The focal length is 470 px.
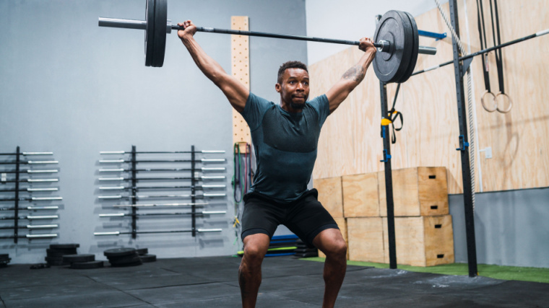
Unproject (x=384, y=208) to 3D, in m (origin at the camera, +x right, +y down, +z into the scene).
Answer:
(1.06, 0.53, 4.50)

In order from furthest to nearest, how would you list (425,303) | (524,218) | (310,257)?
(310,257), (524,218), (425,303)

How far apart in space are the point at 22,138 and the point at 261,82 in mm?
3042

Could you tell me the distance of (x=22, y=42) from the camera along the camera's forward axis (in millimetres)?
5648

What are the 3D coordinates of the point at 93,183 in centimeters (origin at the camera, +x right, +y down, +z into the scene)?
(-219, 36, 564)

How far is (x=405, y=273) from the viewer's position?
380 centimetres

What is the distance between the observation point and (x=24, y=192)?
542 centimetres

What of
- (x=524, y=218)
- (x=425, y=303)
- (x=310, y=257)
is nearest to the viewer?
(x=425, y=303)

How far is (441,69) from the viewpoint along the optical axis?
452cm

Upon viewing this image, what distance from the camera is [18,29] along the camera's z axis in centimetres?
565

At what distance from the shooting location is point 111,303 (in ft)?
9.35

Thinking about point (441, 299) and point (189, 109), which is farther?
point (189, 109)

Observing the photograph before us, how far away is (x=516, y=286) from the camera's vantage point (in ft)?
9.72

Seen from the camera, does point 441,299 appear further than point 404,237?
No

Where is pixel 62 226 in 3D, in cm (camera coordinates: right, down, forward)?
(-250, 85, 548)

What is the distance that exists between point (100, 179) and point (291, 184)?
4.19 metres

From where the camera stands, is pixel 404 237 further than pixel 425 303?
Yes

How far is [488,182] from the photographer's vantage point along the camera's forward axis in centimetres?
407

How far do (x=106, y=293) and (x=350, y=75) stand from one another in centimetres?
224

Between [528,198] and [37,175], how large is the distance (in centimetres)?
514

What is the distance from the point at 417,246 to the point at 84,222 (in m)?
3.82

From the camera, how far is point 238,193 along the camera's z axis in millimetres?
6039

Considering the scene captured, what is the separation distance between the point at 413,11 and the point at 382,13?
1.35 ft
